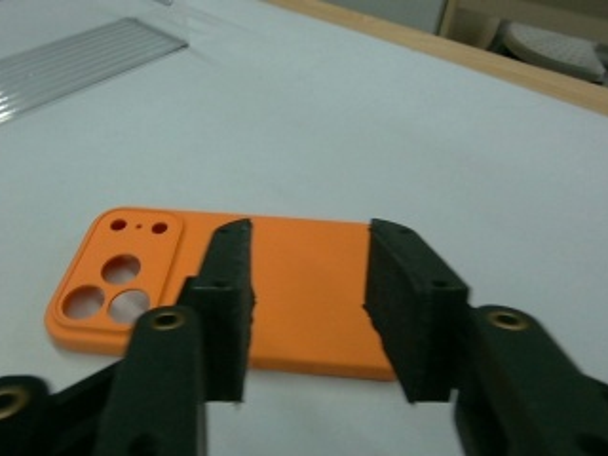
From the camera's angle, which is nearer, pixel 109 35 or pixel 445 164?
pixel 445 164

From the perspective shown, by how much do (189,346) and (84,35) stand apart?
15.94 inches

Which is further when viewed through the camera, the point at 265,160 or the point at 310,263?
the point at 265,160

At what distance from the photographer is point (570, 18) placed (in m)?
1.183

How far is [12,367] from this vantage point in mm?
156

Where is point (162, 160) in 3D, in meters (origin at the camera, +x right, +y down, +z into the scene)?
(-0.088, -0.042, 0.250)

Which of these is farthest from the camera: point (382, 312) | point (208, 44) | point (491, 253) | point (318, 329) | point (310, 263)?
point (208, 44)

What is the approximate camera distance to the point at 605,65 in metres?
1.722

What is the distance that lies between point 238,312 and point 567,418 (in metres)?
0.051

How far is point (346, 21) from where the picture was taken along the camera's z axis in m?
0.457

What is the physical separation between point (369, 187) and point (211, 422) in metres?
0.152

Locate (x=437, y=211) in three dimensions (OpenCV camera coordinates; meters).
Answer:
(0.073, -0.009, 0.233)

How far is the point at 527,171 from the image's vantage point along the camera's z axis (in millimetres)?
261

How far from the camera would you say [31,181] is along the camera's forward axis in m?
0.230

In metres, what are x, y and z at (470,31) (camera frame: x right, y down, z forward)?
(0.606, -0.721, 1.551)

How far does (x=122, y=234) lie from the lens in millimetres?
192

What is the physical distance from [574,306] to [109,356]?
0.205 metres

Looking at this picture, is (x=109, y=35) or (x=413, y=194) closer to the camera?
(x=413, y=194)

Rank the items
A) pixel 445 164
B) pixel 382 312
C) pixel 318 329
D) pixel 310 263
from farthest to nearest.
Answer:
pixel 445 164 > pixel 310 263 > pixel 318 329 > pixel 382 312

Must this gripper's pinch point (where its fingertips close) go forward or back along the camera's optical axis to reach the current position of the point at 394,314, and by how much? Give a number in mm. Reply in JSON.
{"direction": "back", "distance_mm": 24}

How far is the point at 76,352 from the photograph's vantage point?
0.162m

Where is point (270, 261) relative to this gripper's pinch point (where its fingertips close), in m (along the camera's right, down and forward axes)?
(-0.016, 0.007, 0.077)

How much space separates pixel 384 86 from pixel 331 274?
19.7cm

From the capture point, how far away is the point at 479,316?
7.2 cm

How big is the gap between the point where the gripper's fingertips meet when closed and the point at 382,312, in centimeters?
2.6

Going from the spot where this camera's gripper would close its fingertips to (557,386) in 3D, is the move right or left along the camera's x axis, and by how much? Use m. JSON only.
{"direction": "right", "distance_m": 0.033}

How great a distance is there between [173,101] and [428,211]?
195mm
